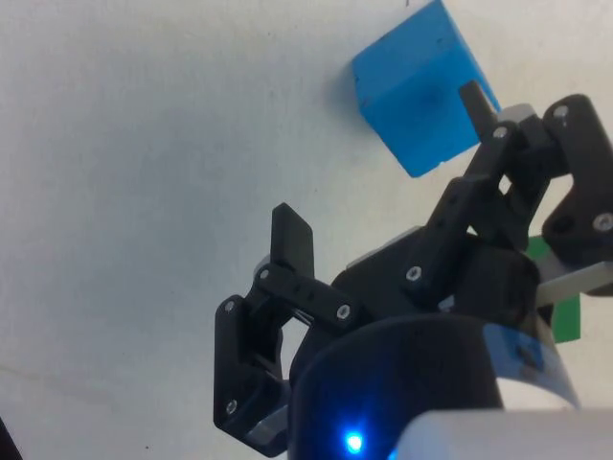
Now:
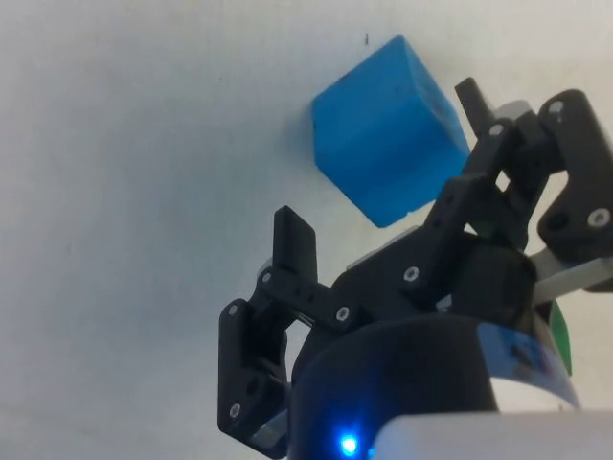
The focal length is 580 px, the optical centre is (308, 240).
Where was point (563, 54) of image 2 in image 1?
[587, 22]
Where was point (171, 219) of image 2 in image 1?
[207, 175]
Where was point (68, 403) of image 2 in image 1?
[87, 365]
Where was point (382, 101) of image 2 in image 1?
[425, 51]
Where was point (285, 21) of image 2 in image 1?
out of view
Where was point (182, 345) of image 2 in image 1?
[204, 306]
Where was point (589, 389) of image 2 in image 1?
[592, 365]
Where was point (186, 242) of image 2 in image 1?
[219, 199]
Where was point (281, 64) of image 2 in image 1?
[325, 21]
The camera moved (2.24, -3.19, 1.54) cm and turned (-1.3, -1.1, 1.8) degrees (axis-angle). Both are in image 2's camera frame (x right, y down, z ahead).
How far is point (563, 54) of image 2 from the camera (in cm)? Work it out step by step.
In image 1: (587, 22)
Lens distortion: small
Corrected for the turn = (587, 22) rotated by (1.3, 1.1, -1.8) degrees = (596, -4)
Shift in y = -4 - 54 = -58 px
Pixels from centre = -4 - 240 = -244 px
Depth = (focal length * move down - pixels from centre * move ahead) / shift = (580 * (-3.19) - (-244) * 1.54) / (-58) = (-1850.2 - (-375.76)) / (-58) = -1474.44 / (-58) = 25.4 cm
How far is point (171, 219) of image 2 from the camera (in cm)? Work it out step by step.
In image 1: (207, 175)
Lens distortion: small
Corrected for the turn = (207, 175) rotated by (1.3, 1.1, -1.8) degrees = (216, 165)
Shift in y = 165 - 219 = -54 px
Pixels from centre = 165 - 240 = -75 px
Depth = (focal length * move down - pixels from centre * move ahead) / shift = (580 * (-3.19) - (-75) * 1.54) / (-54) = (-1850.2 - (-115.5)) / (-54) = -1734.7 / (-54) = 32.1 cm
